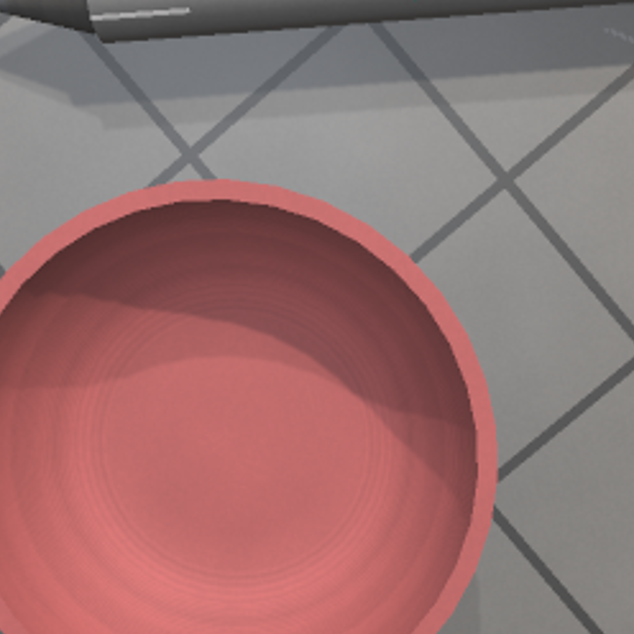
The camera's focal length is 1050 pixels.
1. How far is the spot at x=387, y=305 from me, looking through this camera?
(A) 16.8 cm
(B) 11.6 cm
A
2. What's the distance to the spot at x=453, y=106 from the camera position?
(A) 18.0 cm
(B) 144.4 cm
(C) 72.1 cm
(D) 36.0 cm
A
3. The bowl @ x=218, y=456 from the spot at x=453, y=106, distance?
(A) 7.2 cm
(B) 26.0 cm
(C) 11.1 cm
(D) 17.0 cm
A
4. How far from the camera would you say the bowl @ x=218, y=456 is?
(A) 3.8 cm
(B) 18.0 cm
(C) 8.2 cm
B
5. What is the depth value of the spot at x=581, y=420?
(A) 8.5 cm
(B) 17.9 cm
(C) 26.1 cm
(D) 12.3 cm
B
6. Estimate depth: the spot at x=563, y=377.
(A) 17.9 cm
(B) 9.2 cm
(C) 35.1 cm
A
7. What is the distance between the camera and the spot at x=129, y=213?
(A) 16.0 cm
(B) 8.1 cm
A
